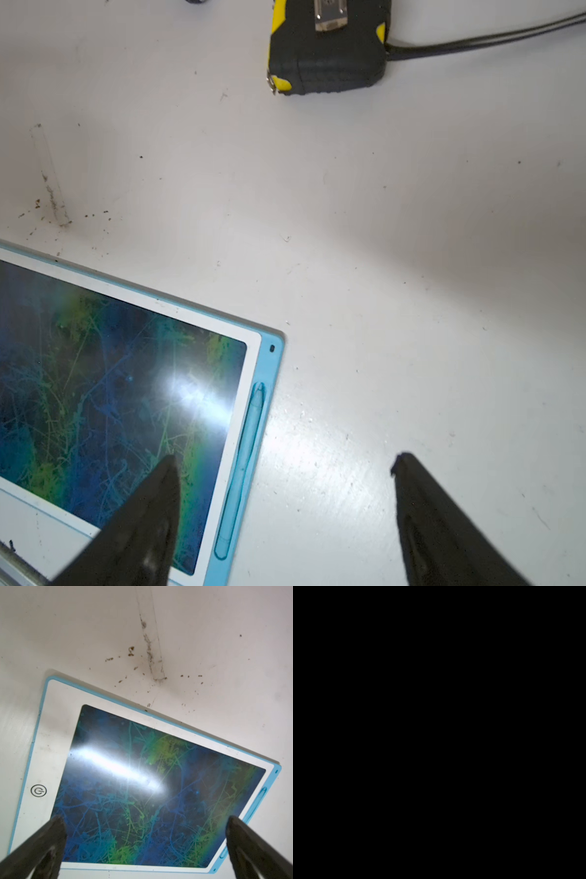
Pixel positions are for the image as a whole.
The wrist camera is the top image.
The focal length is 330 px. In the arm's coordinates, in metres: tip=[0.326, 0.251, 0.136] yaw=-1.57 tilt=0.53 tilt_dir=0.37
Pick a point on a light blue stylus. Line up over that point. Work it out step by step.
Light blue stylus: pixel (244, 458)
Where the gripper would land: (319, 376)
Offset right in the image ≈ -0.052 m
Offset up in the image ≈ -0.056 m
Image right, in the arm's axes = (cos(yaw), sin(yaw)) = (cos(-1.57), sin(-1.57)) = (0.001, -1.000)
Image up, in the arm's axes = (-sin(yaw), cos(yaw)) = (1.000, 0.001)
Move = offset right * image right + offset up * image up = -0.052 * (0.001, -1.000) + (-0.056) * (1.000, 0.001) = (-0.056, 0.052) m
Target = tip + move = (0.326, 0.251) + (-0.056, 0.052) = (0.270, 0.303) m
Length of the move = sqrt((-0.056)^2 + 0.052^2) = 0.076 m
Lined up to begin with (within 0.02 m)? 0.076 >= 0.02, so no
